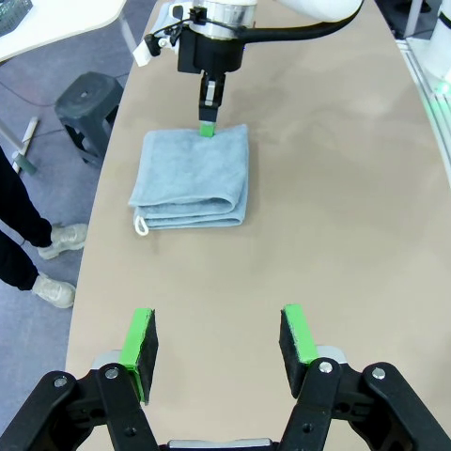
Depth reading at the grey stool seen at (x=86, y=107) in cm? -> 130.7 cm.
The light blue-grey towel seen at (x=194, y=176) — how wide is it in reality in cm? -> About 17.7 cm.
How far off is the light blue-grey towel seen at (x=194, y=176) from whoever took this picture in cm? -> Roughly 53.0 cm from the viewpoint.
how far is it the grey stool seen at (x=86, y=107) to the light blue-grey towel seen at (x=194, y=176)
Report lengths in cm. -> About 103.4 cm, straight-line.
